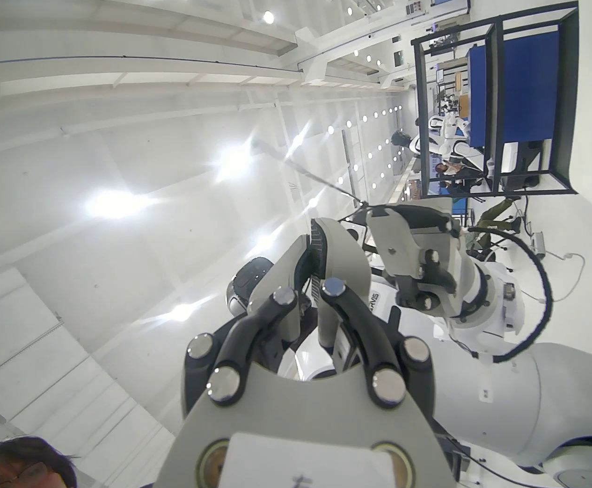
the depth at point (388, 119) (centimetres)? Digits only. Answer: 816.4
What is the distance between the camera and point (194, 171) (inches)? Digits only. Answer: 186.9
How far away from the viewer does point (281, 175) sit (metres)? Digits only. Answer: 6.252
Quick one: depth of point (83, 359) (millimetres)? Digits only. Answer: 3604
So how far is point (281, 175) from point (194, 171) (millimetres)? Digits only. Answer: 2372
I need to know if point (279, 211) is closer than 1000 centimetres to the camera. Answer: yes
